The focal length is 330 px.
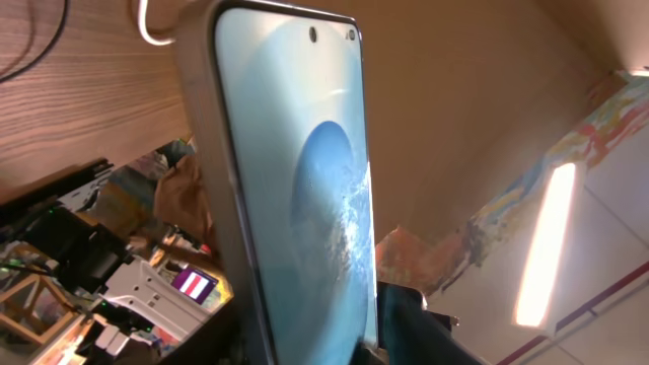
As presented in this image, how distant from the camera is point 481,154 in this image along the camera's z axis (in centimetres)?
88.7

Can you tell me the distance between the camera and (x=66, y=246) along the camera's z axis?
45.0cm

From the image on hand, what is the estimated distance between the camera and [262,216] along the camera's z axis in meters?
0.065

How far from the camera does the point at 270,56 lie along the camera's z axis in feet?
0.205

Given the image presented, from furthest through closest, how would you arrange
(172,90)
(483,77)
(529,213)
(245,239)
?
(529,213), (483,77), (172,90), (245,239)

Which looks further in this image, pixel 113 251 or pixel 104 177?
pixel 104 177

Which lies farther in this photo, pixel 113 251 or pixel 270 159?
pixel 113 251

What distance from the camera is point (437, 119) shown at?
85.4 centimetres

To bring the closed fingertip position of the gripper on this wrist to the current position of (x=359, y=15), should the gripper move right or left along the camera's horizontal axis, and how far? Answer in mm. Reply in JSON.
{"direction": "right", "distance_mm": 81}

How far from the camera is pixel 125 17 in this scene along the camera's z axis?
1.228 ft

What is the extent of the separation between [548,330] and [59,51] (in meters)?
2.591

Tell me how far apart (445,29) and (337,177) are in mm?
816

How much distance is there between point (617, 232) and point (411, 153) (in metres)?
1.846

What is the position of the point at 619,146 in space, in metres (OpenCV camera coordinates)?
(1.841, -0.232, 2.037)

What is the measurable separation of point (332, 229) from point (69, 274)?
49.5 cm

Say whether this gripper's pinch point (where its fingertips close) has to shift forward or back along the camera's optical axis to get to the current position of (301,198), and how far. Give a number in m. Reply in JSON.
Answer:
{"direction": "back", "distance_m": 0.019}

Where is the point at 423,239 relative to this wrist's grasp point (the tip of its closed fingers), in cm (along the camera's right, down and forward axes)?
(30.0, 13.8, 90.7)

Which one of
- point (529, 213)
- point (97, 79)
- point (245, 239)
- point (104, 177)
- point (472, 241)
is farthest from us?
point (472, 241)

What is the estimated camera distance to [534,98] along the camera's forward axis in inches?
32.22

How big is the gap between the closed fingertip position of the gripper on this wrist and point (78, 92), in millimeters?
442

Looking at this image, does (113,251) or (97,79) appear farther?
(113,251)

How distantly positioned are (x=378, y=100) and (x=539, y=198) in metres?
1.982

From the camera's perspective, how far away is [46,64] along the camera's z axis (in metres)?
0.322

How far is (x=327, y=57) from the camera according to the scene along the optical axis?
0.267 feet

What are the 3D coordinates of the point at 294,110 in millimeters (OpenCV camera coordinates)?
(-7, -16, 71)

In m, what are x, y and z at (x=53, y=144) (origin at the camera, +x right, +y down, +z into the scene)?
(-0.348, -0.050, 0.416)

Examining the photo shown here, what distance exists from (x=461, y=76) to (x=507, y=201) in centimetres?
181.3
